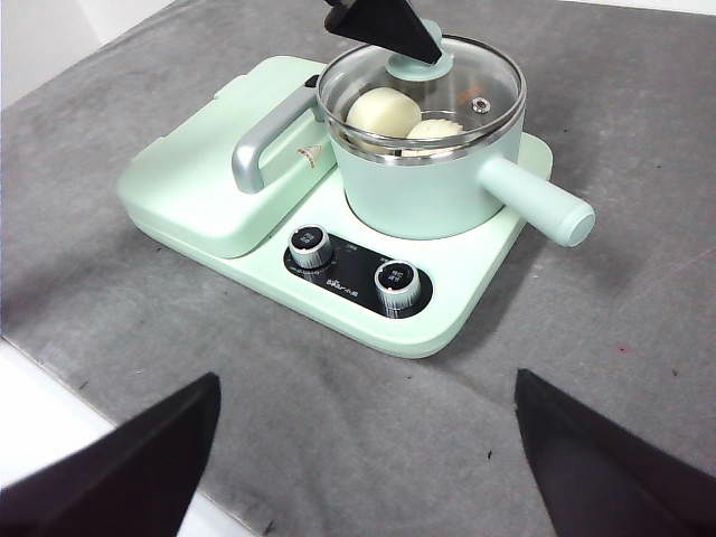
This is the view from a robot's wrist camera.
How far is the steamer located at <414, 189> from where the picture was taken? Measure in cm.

Estimated at 36.9 centimetres.

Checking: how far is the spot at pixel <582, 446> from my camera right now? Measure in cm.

Estimated at 8.9 centimetres.

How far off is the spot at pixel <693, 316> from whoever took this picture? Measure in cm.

It's about 39.3 centimetres away.

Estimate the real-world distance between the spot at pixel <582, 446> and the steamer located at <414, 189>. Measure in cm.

Approximately 29.3 centimetres.

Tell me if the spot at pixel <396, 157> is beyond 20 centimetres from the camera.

yes

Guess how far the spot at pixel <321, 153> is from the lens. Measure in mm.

Its depth is about 467 millimetres.

